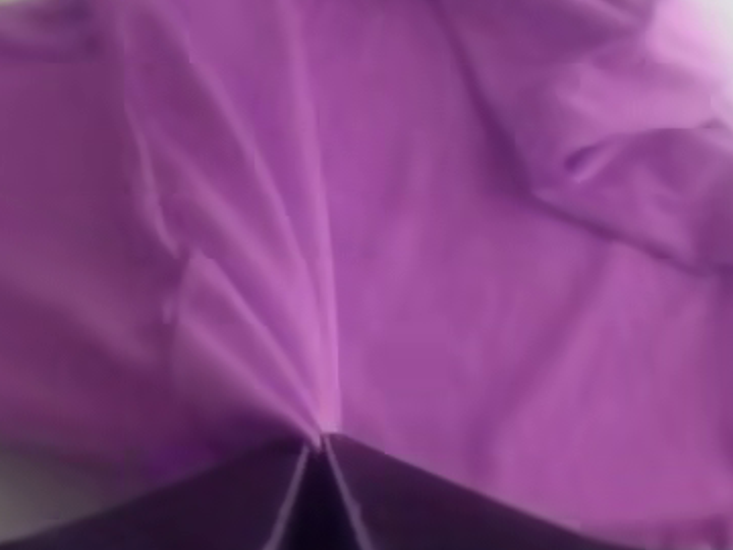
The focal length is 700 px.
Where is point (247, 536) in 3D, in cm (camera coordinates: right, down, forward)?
(-1.1, 2.4, 6.0)

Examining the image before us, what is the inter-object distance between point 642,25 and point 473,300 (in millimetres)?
137

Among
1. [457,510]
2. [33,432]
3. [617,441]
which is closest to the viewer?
[457,510]

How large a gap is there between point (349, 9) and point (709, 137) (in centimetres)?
16.2

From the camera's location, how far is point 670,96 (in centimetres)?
26.5

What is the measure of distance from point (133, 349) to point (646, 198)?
0.20m

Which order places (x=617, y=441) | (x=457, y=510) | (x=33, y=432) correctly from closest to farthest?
(x=457, y=510) < (x=33, y=432) < (x=617, y=441)

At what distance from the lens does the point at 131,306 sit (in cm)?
20.7

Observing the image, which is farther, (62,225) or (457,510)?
(62,225)

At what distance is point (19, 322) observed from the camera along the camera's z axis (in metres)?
0.20

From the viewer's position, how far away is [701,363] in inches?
10.01

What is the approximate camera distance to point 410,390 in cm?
23.2

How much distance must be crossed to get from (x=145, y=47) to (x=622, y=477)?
0.758ft

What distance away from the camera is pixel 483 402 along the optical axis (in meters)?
0.24

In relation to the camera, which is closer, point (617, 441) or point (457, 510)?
point (457, 510)

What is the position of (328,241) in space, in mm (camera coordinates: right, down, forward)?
(-13, -11, 237)

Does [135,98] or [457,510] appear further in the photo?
[135,98]

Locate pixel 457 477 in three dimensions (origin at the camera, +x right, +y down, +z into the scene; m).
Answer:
(0.031, 0.067, 0.226)

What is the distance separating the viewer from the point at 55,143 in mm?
229

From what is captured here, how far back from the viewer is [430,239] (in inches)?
9.97

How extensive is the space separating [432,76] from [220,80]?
8.3cm

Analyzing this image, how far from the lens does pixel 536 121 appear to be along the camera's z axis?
10.22 inches

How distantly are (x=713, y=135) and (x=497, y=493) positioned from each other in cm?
17.6
